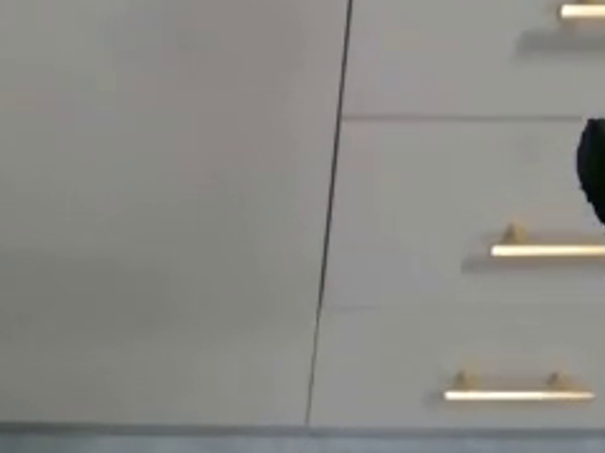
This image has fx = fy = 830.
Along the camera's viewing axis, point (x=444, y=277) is 71.3 cm out.
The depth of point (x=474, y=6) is 51.6 cm.
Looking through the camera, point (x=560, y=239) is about 68.7 cm away.
